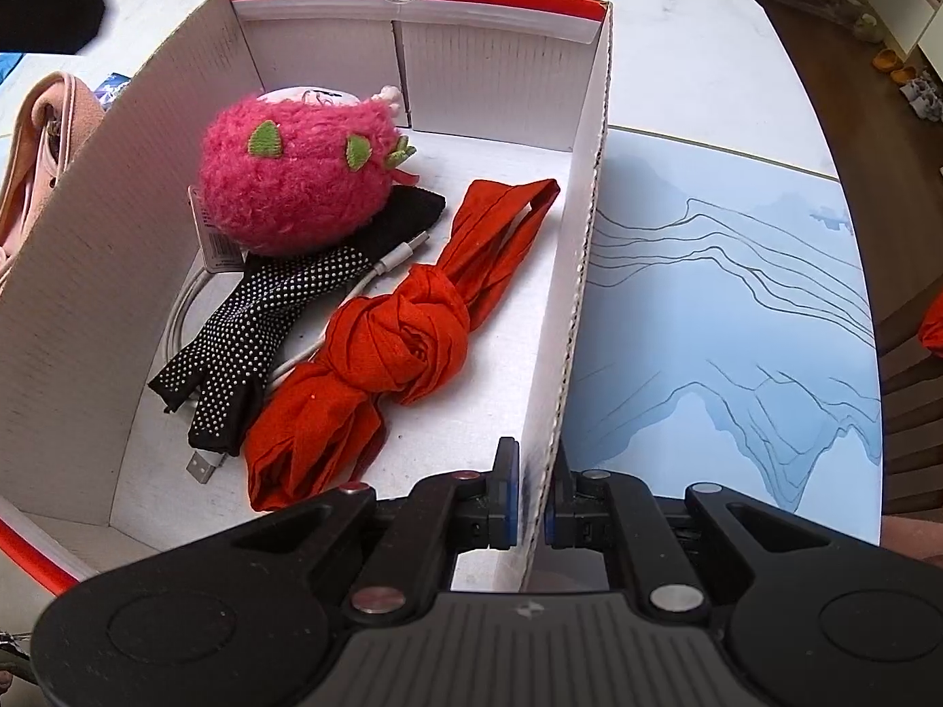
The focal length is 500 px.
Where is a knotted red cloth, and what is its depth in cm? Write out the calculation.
Location: (403, 343)
Opposite edges: (356, 298), (444, 383)
Span in the image = √((444 − 356)² + (383 − 298)²) = 122 px
Physical span ≈ 4.9 cm
Depth = focal length × physical span / span in the image = 500 × 4.9 / 122 = 20.1 cm
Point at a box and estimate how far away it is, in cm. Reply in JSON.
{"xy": [501, 73], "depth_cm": 22.1}
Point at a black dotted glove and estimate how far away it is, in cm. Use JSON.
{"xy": [229, 349], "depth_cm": 18.0}
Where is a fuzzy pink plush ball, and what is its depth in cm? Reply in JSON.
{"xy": [293, 202], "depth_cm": 17.1}
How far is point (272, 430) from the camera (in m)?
0.172
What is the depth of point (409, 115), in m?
0.255
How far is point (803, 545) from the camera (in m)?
0.070
